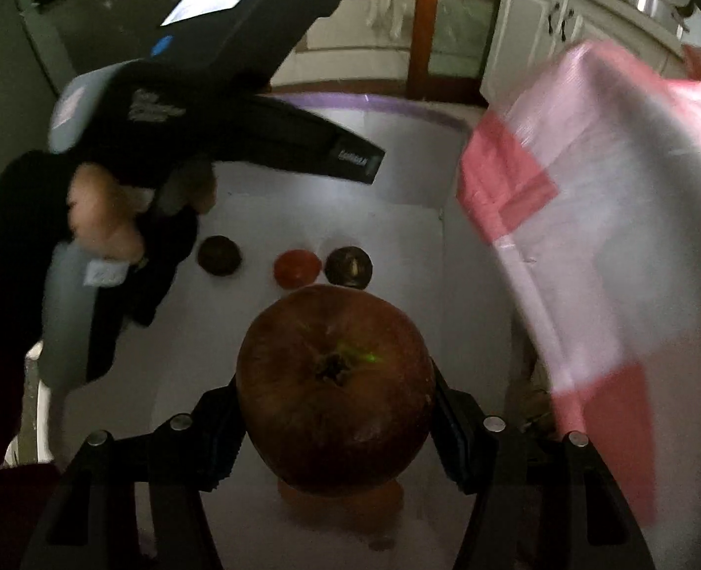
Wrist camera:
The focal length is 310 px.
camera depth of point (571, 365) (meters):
0.077
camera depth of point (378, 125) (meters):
0.241
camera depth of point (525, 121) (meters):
0.086
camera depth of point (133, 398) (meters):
0.205
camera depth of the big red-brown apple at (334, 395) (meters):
0.070
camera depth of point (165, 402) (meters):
0.217
